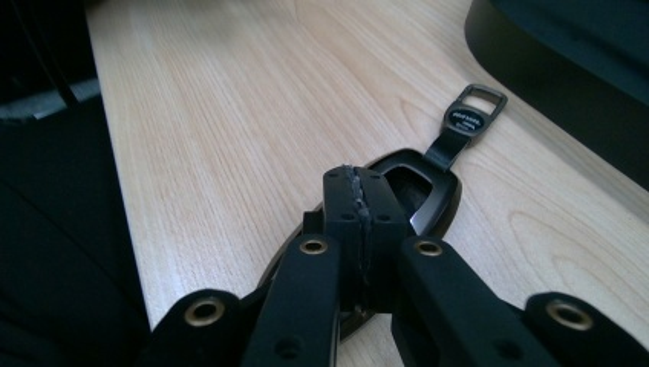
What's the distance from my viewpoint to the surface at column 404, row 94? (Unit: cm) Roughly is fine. 17
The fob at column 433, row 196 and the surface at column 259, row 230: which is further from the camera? surface at column 259, row 230
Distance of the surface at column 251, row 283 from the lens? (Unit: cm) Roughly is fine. 12
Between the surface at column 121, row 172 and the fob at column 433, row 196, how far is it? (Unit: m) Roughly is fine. 0.13
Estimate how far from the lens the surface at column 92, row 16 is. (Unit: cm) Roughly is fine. 23
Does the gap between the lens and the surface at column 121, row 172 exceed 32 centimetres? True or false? False.
